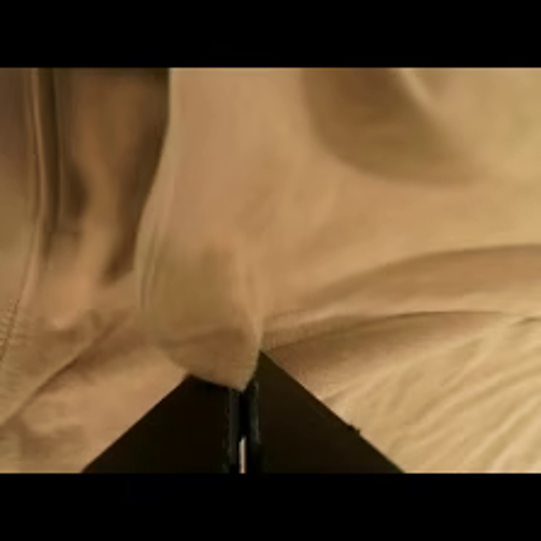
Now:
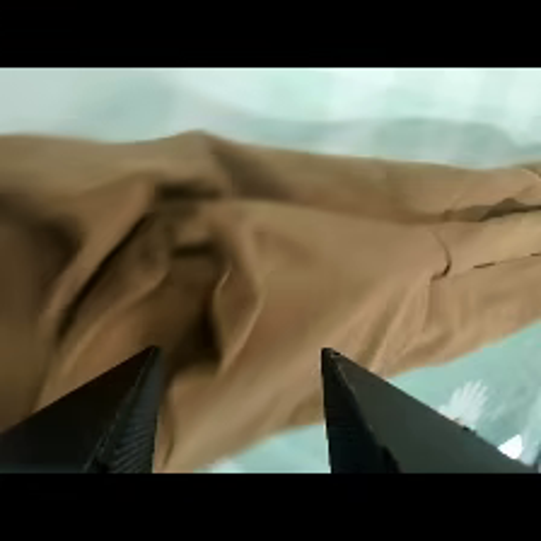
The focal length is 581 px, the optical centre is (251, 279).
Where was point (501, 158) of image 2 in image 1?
out of view
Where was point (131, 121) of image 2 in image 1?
out of view
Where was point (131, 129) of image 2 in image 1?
out of view
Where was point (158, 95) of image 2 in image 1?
out of view
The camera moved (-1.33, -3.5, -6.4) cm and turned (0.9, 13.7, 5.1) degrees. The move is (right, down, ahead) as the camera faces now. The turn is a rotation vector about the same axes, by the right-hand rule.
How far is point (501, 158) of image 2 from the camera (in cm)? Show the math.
Same point in image 1: out of view, so can't triangulate
Estimated depth ≈ 37.7 cm
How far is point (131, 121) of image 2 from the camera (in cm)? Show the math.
Same point in image 1: out of view, so can't triangulate
Estimated depth ≈ 20.0 cm
